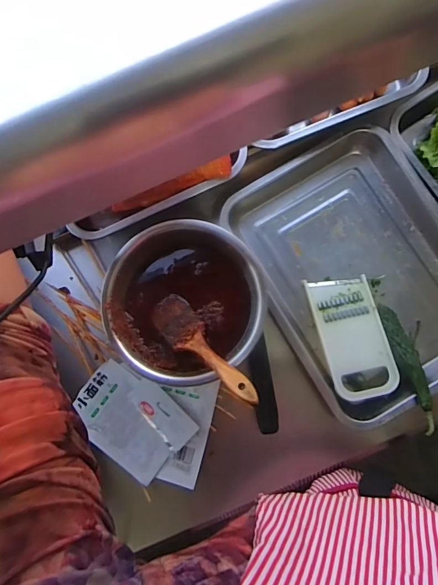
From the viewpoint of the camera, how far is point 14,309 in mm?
314

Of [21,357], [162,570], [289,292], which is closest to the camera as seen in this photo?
[162,570]

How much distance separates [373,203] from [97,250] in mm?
403

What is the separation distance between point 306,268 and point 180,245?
7.11 inches

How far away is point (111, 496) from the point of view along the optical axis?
60.1 centimetres

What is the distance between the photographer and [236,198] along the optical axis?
54.9cm

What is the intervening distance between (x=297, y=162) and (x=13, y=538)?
0.503m

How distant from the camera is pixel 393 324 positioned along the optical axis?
0.523 meters

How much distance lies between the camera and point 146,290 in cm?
53.5

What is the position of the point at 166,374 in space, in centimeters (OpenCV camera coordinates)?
(-6.2, 9.7, 47.5)

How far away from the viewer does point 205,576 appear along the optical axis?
0.246 metres

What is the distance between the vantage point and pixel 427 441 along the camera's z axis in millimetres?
1216

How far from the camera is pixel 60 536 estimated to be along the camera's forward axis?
0.720 feet

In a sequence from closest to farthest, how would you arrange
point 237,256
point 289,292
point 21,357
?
point 21,357 → point 237,256 → point 289,292

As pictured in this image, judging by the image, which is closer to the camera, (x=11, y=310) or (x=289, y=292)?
(x=11, y=310)

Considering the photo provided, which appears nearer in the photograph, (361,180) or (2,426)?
(2,426)

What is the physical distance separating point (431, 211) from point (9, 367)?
1.721 ft

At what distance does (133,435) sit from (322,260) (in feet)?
1.149

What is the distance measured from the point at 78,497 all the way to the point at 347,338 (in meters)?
0.389

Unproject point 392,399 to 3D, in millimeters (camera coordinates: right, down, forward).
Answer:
(226, 139, 526)

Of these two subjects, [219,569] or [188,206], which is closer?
[219,569]

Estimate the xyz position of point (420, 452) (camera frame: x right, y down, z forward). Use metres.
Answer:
(0.603, 0.479, 1.211)

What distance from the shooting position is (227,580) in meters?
0.249
